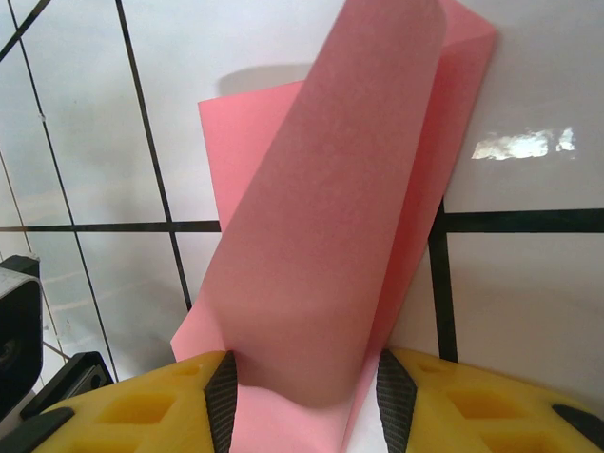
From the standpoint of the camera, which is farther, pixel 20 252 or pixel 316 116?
pixel 20 252

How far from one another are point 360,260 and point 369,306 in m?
0.011

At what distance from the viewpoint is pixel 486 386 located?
6.9cm

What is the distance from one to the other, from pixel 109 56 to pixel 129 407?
0.124 m

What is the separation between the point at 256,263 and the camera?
0.280 ft

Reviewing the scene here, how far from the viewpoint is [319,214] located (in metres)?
0.076

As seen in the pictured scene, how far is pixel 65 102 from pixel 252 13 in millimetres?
126

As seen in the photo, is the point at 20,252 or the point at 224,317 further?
the point at 20,252

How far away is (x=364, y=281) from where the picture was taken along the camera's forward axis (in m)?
0.078

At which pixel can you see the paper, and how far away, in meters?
(330, 216), 0.075 meters

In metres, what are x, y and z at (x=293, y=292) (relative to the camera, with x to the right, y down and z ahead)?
(-0.002, 0.015, 0.084)

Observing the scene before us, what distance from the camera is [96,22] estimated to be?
13.8 cm

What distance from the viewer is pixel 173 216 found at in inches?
5.40

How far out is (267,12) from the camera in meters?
0.089

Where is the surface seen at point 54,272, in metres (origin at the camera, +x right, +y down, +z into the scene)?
(-0.165, 0.031, 0.247)

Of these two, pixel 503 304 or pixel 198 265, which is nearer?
pixel 503 304

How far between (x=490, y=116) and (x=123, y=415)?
8.6 cm

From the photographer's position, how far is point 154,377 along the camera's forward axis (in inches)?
2.94
